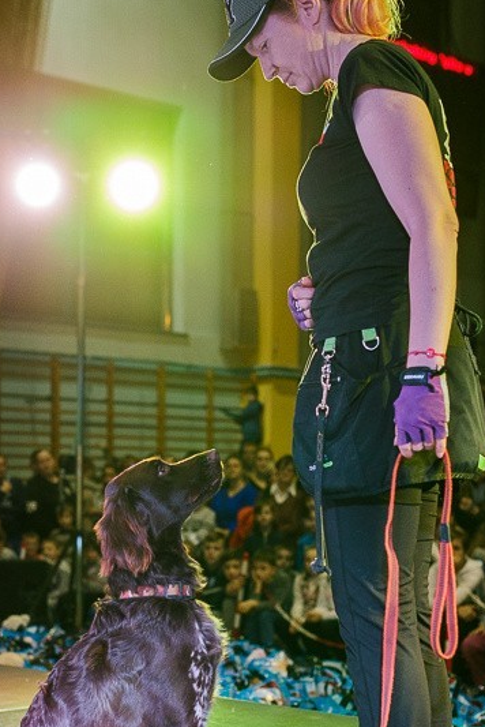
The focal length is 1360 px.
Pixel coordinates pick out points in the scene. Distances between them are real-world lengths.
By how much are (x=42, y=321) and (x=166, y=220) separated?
1939 mm

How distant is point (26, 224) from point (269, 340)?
2.88 metres

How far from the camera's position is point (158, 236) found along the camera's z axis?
47.7ft

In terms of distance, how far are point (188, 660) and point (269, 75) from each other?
1.18 metres

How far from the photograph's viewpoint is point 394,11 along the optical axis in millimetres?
2858

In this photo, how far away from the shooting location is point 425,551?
8.97 ft

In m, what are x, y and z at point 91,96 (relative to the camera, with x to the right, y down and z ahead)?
(-1.51, -2.66, 13.98)

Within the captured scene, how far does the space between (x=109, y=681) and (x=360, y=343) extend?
0.82 metres

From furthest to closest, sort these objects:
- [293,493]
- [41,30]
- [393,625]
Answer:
[41,30] > [293,493] > [393,625]

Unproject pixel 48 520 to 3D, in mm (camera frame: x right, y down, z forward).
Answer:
(-1546, 1246, 10776)

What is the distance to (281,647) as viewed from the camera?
805cm

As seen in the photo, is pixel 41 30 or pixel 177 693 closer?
pixel 177 693

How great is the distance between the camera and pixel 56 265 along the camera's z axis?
44.9ft

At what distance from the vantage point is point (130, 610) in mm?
2670

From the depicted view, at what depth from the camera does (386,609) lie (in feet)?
8.35

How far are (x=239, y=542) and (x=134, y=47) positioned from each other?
654cm

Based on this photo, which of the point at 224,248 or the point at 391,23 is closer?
the point at 391,23

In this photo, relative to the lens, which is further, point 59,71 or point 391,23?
point 59,71

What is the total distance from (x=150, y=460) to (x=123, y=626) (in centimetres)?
34

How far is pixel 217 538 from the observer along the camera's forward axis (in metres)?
9.17

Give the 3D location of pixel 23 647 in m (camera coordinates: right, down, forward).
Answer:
(-1.32, 1.71, 8.10)

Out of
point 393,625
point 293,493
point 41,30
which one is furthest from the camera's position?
point 41,30

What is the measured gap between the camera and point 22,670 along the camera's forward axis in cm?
579
